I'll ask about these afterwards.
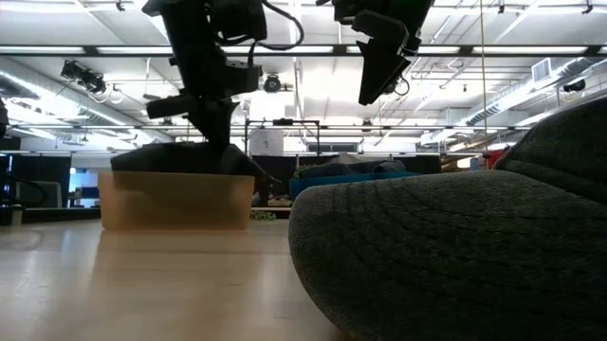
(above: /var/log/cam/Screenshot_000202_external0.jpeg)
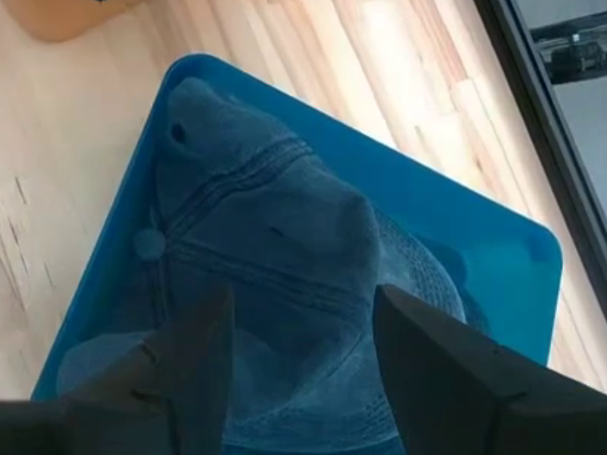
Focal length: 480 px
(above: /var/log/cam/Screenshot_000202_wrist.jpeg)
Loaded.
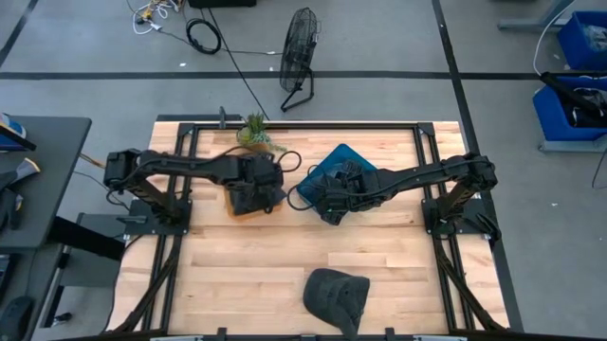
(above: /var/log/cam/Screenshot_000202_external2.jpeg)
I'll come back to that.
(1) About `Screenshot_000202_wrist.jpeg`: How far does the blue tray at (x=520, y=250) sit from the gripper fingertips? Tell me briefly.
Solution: 242 millimeters, roughly.
